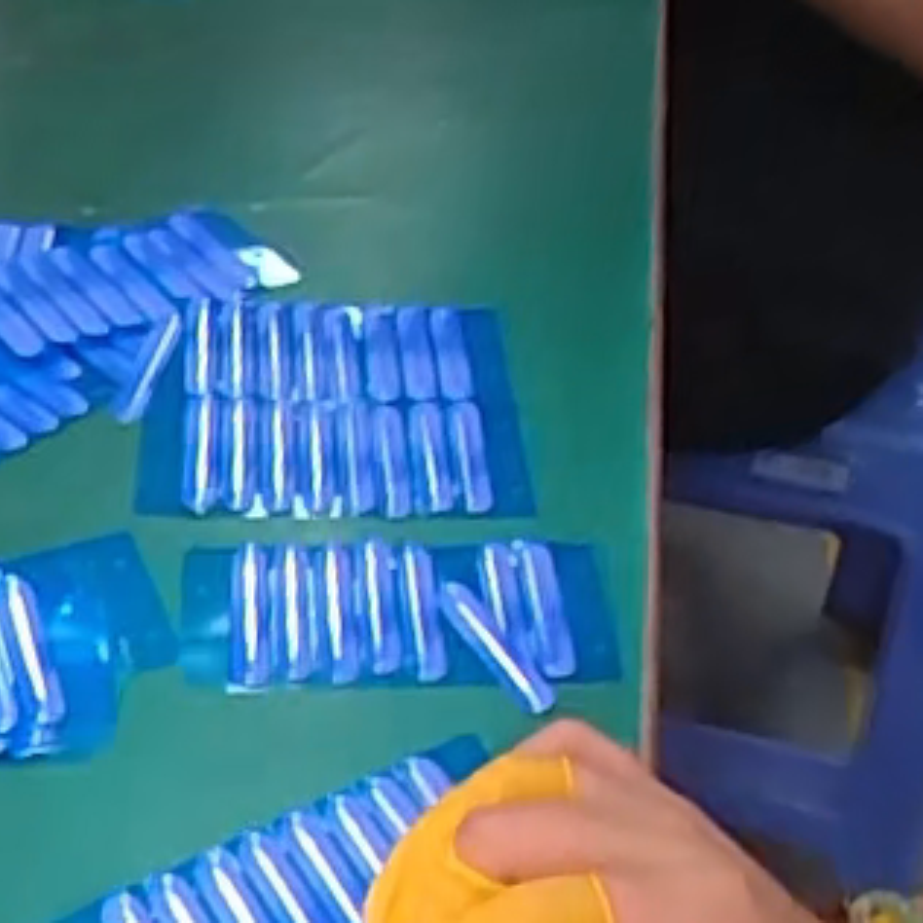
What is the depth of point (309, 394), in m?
0.529
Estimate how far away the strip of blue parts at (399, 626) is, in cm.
46.3
